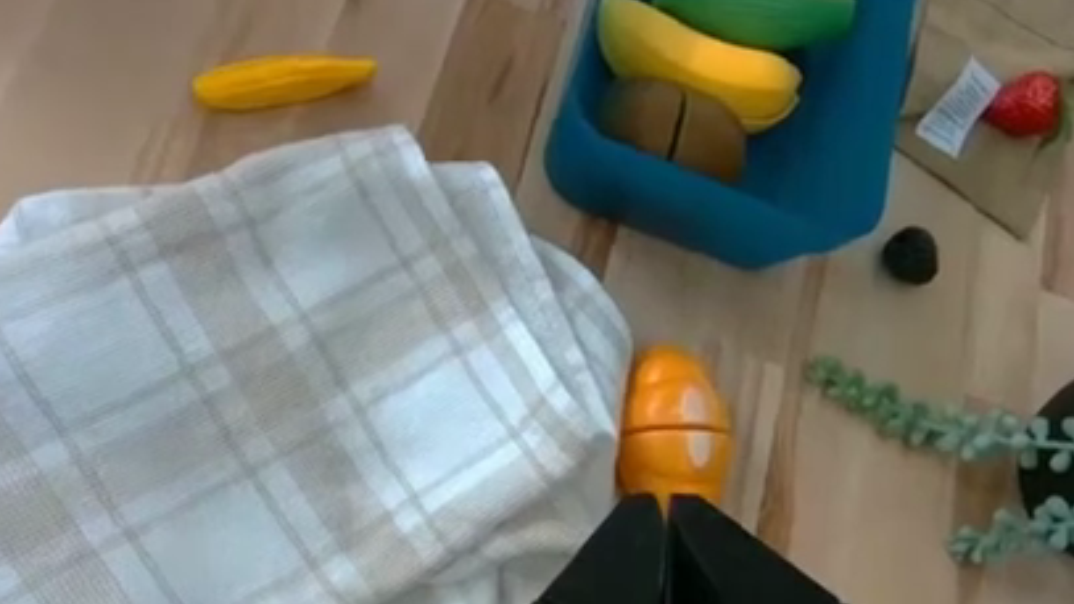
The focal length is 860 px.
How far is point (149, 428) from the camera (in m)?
0.259
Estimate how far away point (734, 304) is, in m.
0.366
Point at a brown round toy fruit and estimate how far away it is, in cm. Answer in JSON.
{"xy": [666, 120], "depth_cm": 31.9}
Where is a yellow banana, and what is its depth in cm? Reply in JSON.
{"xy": [273, 80], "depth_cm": 30.8}
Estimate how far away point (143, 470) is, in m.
0.257
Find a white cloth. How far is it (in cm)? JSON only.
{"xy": [186, 449], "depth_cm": 26.3}
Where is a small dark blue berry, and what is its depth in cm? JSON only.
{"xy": [914, 251], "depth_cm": 38.6}
